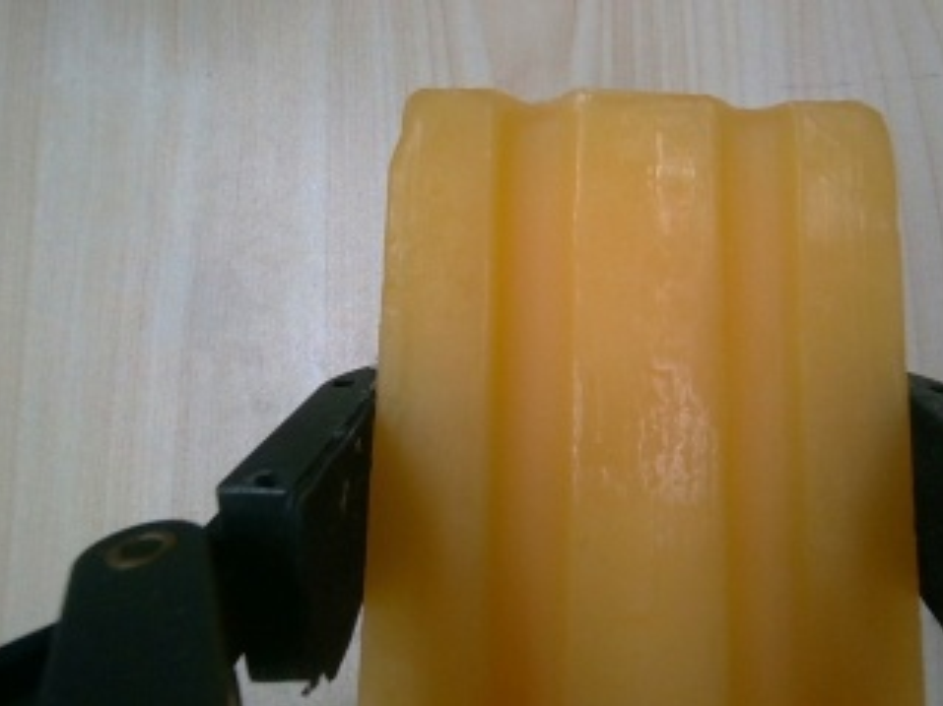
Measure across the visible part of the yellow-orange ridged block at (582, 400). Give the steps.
Actual span ≈ 6.3 cm
Edges: (379, 400), (906, 400)
Span in the image = 906 − 379 = 527 px
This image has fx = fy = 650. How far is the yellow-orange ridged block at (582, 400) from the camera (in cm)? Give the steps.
Depth = focal length × actual span / span in the image = 650 × 6.3 / 527 = 7.8 cm
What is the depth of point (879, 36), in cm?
18.6
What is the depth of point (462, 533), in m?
0.074
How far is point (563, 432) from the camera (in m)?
0.074
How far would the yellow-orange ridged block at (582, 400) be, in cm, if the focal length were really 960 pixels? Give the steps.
Depth = focal length × actual span / span in the image = 960 × 6.3 / 527 = 11.5 cm
